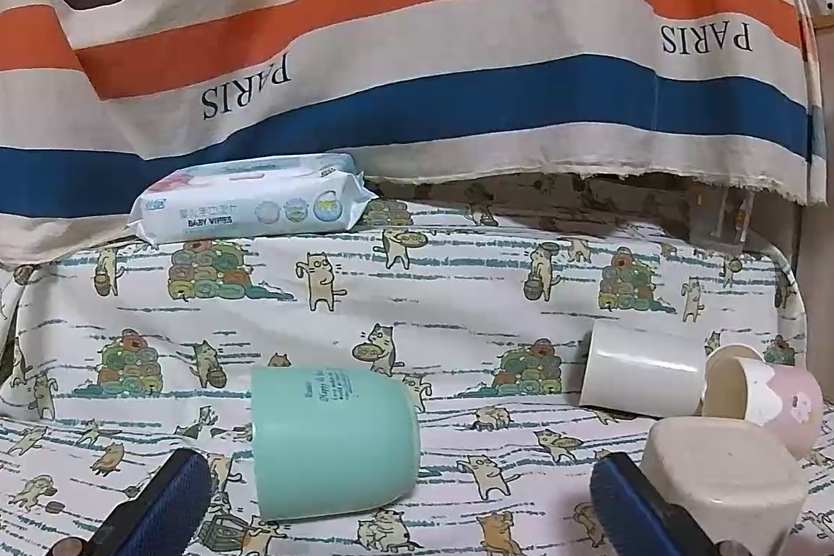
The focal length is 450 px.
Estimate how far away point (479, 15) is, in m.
0.348
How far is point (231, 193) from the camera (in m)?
0.348
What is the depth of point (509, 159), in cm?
41.0
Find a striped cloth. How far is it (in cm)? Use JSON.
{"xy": [438, 7], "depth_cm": 35.0}
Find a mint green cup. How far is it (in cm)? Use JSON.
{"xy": [337, 443], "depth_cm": 22.2}
